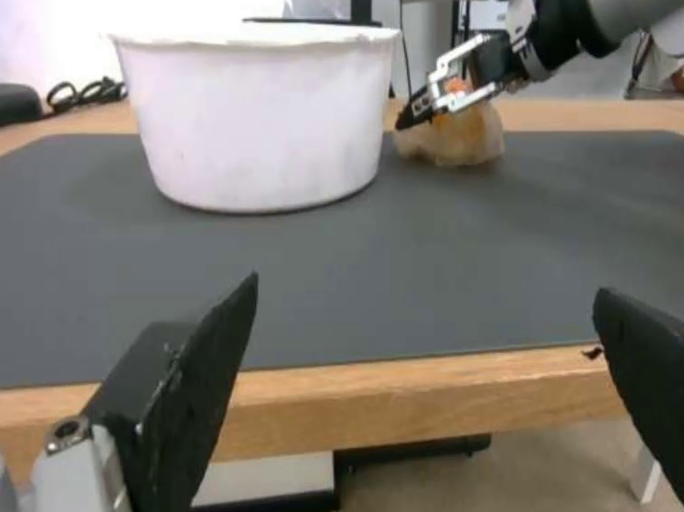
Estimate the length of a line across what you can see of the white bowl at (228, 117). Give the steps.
True size ≈ 18.1 cm
Opposite edges: (137, 117), (382, 117)
Size in pixels = 382 − 137 = 245 px
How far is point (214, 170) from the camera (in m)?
0.308
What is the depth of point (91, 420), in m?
0.077
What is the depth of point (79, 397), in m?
0.183
